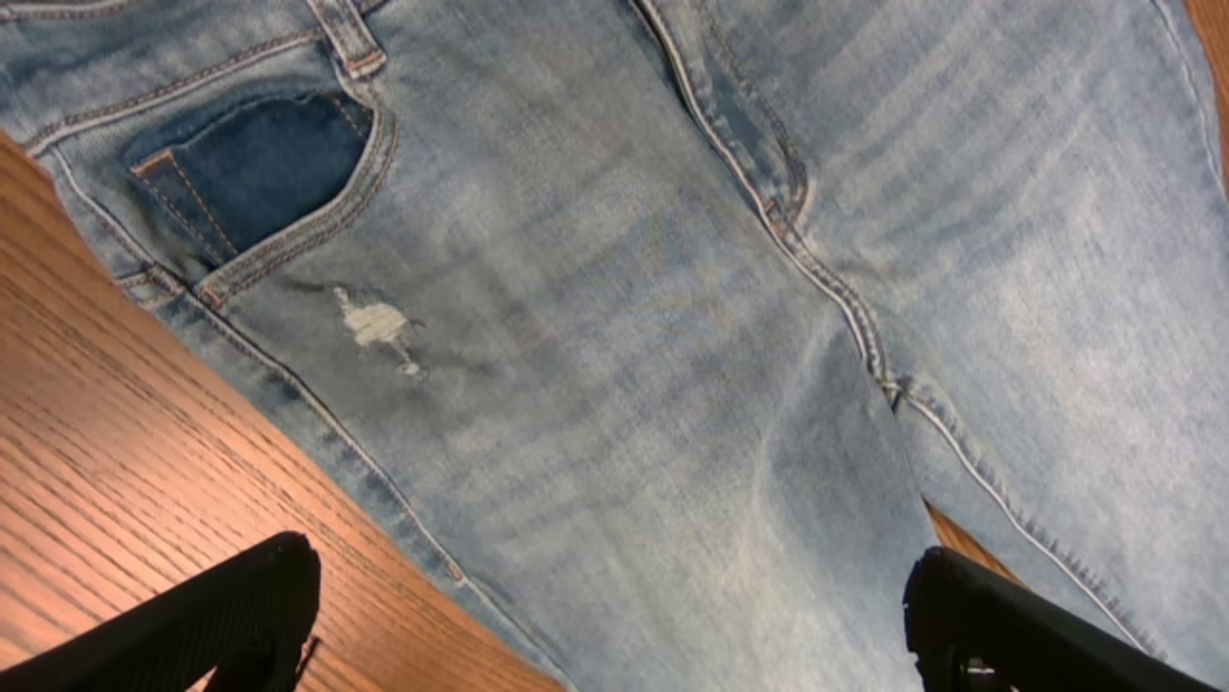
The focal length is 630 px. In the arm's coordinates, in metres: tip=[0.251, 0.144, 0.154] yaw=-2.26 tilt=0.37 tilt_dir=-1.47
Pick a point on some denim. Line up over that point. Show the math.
Denim: at (753, 270)
Going straight down, the gripper lands at: (505, 353)
Gap right in the picture ~ 0.106 m
Gap up in the picture ~ 0.033 m
Picture right, in the arm's axes = (cos(yaw), sin(yaw)) = (cos(-2.26), sin(-2.26)) = (-0.636, -0.772)
Picture up, in the arm's axes = (-sin(yaw), cos(yaw)) = (0.772, -0.636)
Move = gap right * picture right + gap up * picture up = 0.106 * (-0.636, -0.772) + 0.033 * (0.772, -0.636) = (-0.042, -0.103) m
Goal = tip + move = (0.251, 0.144) + (-0.042, -0.103) = (0.209, 0.041) m
Distance to move = sqrt((-0.042)**2 + (-0.103)**2) = 0.111 m
Lined up before the move (within 0.02 m)? 0.111 >= 0.02, so no
